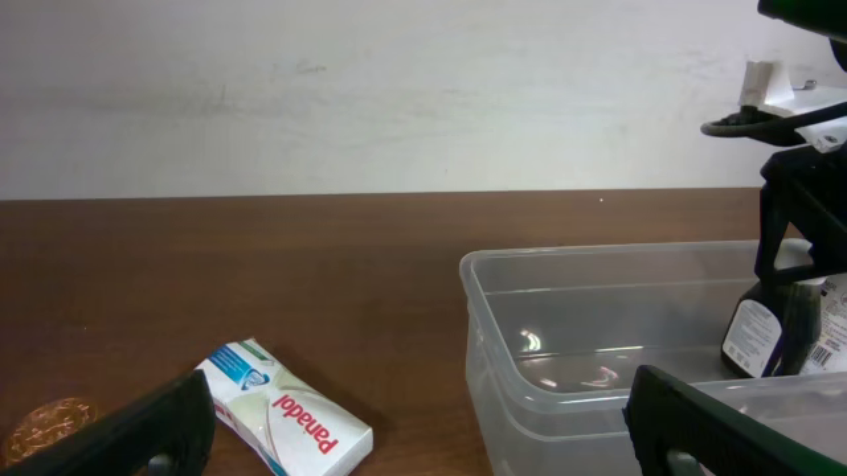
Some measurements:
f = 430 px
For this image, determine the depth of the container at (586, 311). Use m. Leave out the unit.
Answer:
0.328
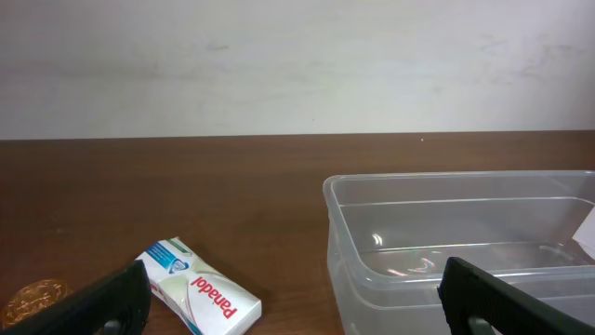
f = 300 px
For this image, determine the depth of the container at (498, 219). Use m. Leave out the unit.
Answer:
0.344
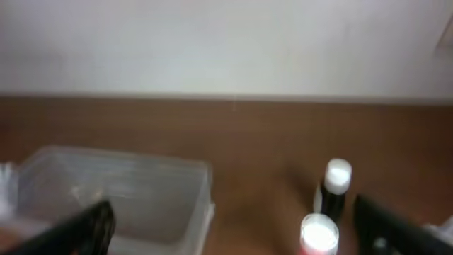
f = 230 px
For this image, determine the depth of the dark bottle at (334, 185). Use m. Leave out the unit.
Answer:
0.304
